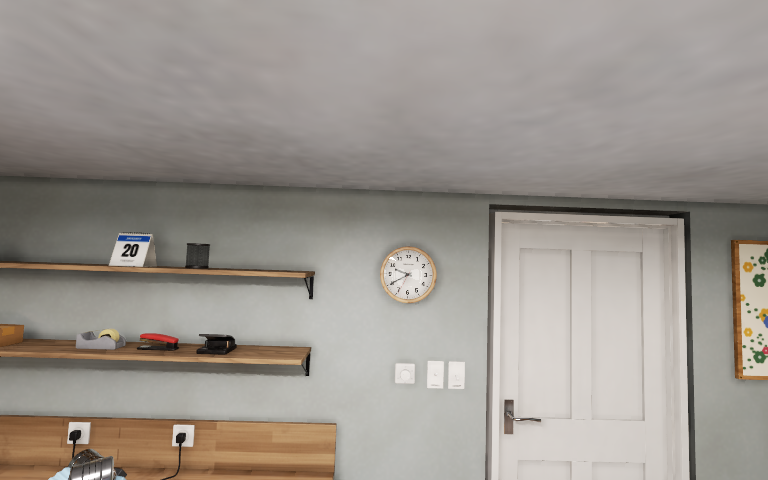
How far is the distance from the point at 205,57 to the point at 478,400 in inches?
58.50

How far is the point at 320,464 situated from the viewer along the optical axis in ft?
4.51

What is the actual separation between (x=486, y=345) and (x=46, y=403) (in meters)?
1.85

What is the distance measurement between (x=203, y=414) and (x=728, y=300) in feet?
7.59

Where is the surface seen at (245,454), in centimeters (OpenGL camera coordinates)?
(-56.8, -87.9, -137.1)

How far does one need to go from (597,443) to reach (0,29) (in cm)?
216.4

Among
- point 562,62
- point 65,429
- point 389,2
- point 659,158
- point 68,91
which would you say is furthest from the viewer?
point 65,429

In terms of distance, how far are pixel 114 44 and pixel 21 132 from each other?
69.0 cm

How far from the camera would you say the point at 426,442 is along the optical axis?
1407 mm

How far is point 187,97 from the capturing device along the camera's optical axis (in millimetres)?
662

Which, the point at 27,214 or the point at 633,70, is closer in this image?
the point at 633,70

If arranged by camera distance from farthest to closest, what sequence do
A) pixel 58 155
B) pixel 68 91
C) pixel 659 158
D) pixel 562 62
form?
1. pixel 58 155
2. pixel 659 158
3. pixel 68 91
4. pixel 562 62

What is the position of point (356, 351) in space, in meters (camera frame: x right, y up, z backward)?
(-0.117, -0.475, -1.424)

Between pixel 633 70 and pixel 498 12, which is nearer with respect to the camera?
pixel 498 12

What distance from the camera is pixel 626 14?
40.7cm

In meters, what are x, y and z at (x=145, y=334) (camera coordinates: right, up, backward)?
(-0.928, -0.368, -1.301)

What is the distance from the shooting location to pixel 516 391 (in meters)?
1.49

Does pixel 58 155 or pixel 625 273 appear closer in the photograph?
pixel 58 155

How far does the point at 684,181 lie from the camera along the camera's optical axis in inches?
45.65

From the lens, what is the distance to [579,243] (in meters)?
1.54

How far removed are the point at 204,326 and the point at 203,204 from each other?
0.52 meters

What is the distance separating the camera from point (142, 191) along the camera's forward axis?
1.45m

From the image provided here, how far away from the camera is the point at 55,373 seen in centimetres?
139.5
